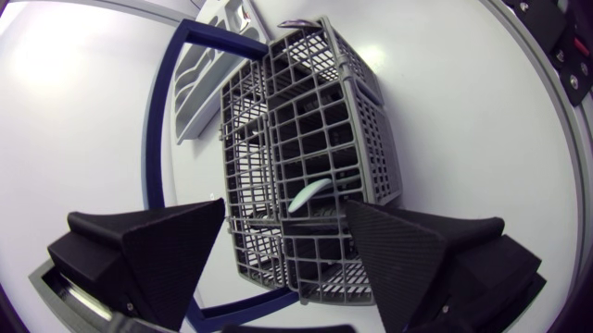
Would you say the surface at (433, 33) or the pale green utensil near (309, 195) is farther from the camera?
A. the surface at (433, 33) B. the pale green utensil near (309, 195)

A

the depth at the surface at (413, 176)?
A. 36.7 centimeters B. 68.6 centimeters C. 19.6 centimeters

C

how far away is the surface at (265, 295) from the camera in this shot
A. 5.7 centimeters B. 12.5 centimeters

B

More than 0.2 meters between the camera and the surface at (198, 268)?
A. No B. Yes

A

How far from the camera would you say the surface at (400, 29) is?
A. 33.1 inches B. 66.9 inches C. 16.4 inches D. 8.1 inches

D

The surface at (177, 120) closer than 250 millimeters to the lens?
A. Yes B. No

B

